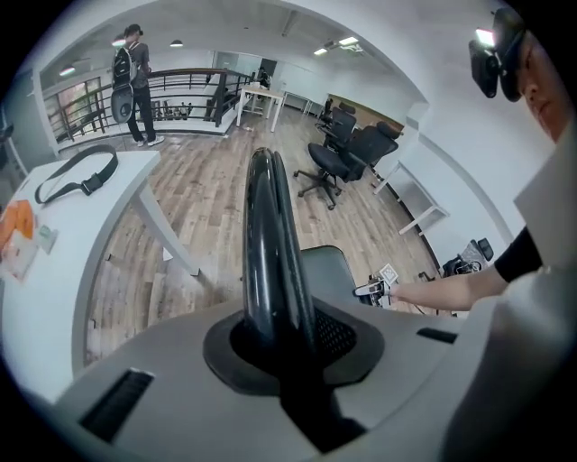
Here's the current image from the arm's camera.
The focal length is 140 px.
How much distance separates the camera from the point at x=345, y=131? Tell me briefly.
Looks like 189 cm.
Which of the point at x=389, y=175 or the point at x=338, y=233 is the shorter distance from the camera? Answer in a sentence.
The point at x=338, y=233 is nearer.
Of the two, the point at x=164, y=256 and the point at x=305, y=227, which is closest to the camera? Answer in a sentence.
The point at x=164, y=256 is nearer.
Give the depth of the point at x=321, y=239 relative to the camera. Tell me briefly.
124 cm from the camera.
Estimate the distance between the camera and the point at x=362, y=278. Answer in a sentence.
It's 113 cm away.
